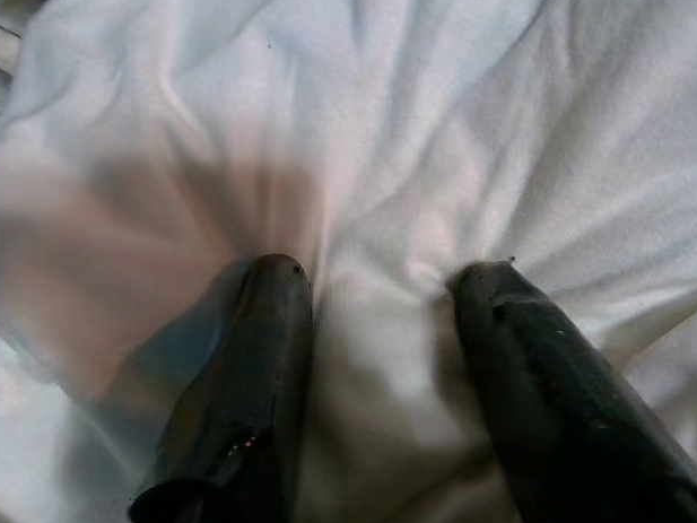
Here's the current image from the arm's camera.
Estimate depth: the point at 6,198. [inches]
3.5 inches.
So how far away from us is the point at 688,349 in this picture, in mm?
91 millimetres.
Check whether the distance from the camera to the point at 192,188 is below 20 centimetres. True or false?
True.
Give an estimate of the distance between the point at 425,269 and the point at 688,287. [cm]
5.2 centimetres.
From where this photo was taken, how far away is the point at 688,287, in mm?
91 millimetres.
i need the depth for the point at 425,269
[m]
0.101 metres.
